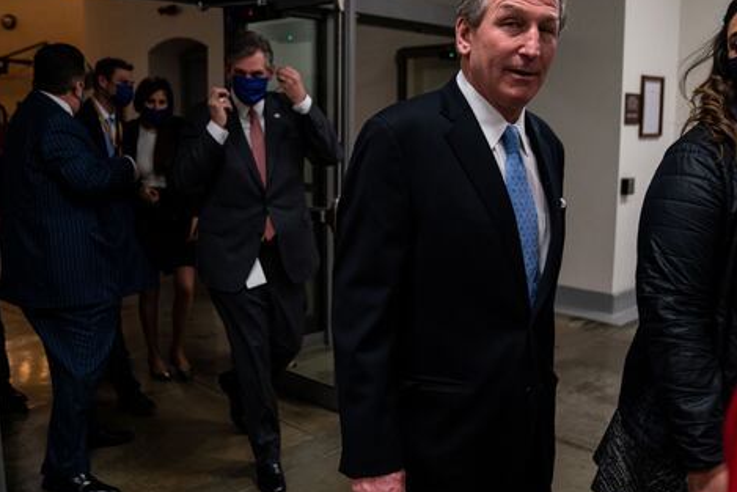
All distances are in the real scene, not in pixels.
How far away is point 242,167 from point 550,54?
1.47m

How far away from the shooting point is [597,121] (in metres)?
4.84

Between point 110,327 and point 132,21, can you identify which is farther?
point 132,21

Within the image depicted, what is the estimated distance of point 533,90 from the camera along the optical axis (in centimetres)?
151

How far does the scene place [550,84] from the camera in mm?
5058

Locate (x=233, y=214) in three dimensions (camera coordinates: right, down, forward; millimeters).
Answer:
(-488, -115, 2755)

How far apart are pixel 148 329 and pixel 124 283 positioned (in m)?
1.00

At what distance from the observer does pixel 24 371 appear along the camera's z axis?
4229mm

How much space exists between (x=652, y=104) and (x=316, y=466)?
3476 millimetres

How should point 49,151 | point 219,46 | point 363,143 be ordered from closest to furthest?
point 363,143 → point 49,151 → point 219,46

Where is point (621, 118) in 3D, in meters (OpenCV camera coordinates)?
(1.62, -0.82, 4.74)

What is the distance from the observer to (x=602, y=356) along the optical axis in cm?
431

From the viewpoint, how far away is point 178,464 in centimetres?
306

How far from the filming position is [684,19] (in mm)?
5135

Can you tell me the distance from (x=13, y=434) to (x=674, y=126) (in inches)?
179

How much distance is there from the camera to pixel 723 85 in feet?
4.80

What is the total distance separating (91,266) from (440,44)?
12.3ft

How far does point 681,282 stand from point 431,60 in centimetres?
475

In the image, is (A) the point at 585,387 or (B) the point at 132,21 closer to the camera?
(A) the point at 585,387

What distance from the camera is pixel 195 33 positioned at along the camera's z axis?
7.13 metres

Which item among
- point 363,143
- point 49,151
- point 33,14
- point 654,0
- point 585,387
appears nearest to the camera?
point 363,143

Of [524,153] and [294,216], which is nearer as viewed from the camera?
[524,153]

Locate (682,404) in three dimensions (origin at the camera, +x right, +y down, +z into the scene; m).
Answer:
(0.56, 0.28, 1.34)
